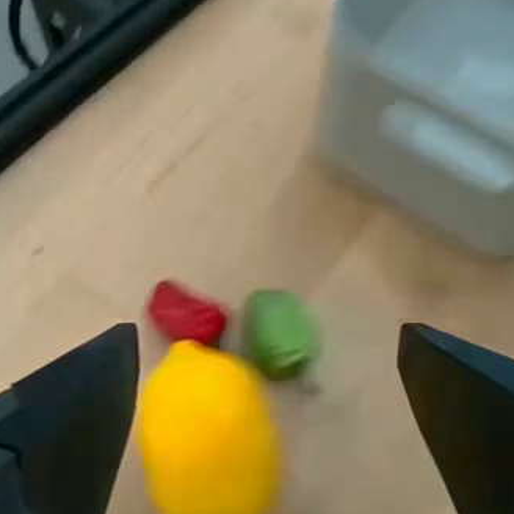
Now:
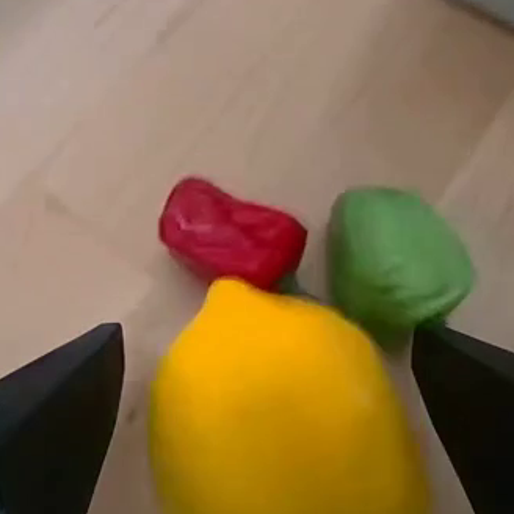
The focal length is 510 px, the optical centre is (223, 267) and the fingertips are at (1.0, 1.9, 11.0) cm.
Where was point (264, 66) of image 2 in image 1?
[213, 208]
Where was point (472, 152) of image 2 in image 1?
[333, 268]
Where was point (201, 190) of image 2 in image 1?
[171, 289]
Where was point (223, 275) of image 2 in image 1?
[180, 339]
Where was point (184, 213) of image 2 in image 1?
[160, 302]
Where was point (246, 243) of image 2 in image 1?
[194, 321]
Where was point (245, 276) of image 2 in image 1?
[193, 339]
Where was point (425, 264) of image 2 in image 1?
[291, 337]
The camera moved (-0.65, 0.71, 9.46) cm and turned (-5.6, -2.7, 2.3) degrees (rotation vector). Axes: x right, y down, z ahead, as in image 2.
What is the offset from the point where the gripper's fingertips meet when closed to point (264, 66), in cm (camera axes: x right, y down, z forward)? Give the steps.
Match in image 1: (213, 208)
Lens distortion: small
Corrected for the turn = (213, 208) rotated by (5.6, 2.7, -2.3) degrees = (234, 157)
Parallax in y = 157 - 66 = 91 px
Pixels from centre = 157 - 267 = -110 px
Depth = (focal length * move down - pixels from centre * move ahead) / parallax = (510 * 0.71 - (-110) * 9.46) / 91 = (362.1 - (-1040.6)) / 91 = 1402.7 / 91 = 15.4 cm
Right of the camera = (x - centre x) * depth / focal length = (264 - 223) * 15.4 / 510 = 1.2 cm
Down from the camera = (y - centre y) * depth / focal length = (66 - 267) * 15.4 / 510 = -6.1 cm
From the fingertips = (right, down, depth) - fingertips = (1.2, -6.1, 15.4) - (1.0, 1.9, 11.0) = (0.2, -8.0, 4.4) cm
Would the fingertips close on that exact spot? no
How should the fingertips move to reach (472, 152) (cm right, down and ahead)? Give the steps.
Match in image 1: (333, 268)
Lens distortion: small
Corrected for the turn = (333, 268) rotated by (5.6, 2.7, -2.3) degrees = (358, 213)
Parallax in x = 358 - 472 = -114 px
Pixels from centre = 358 - 223 = 135 px
Depth = (focal length * move right - pixels from centre * move ahead) / parallax = (510 * (-0.65) - 135 * 9.46) / (-114) = (-331.5 - 1277.1) / (-114) = -1608.6 / (-114) = 14.1 cm
Right of the camera = (x - centre x) * depth / focal length = (472 - 223) * 14.1 / 510 = 6.9 cm
Down from the camera = (y - centre y) * depth / focal length = (152 - 267) * 14.1 / 510 = -3.2 cm
From the fingertips = (right, down, depth) - fingertips = (6.9, -3.2, 14.1) - (1.0, 1.9, 11.0) = (5.9, -5.1, 3.1) cm
Would the fingertips close on that exact spot? no
